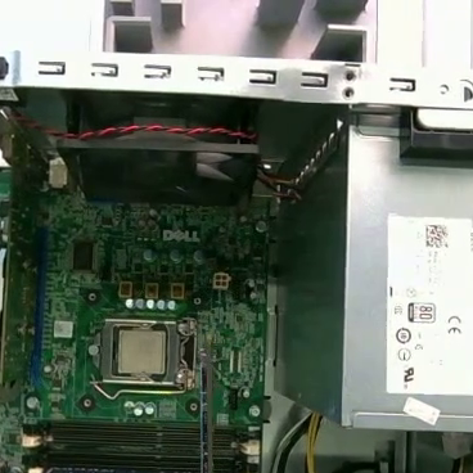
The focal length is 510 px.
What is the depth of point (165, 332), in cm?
35.7
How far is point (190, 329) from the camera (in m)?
0.359
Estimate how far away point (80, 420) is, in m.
0.356
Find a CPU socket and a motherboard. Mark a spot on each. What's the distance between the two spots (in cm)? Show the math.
CPU socket: pixel (142, 350), depth ≈ 35.6 cm
Motherboard: pixel (90, 328), depth ≈ 36.1 cm
Gap in the image plane ≈ 4.0 cm
Depth gap = 36.1 − 35.6 = 0.5 cm
Straight-line distance = √(gap in the image plane² + depth gap²) = √(4.0² + 0.5²) = 4.0 cm
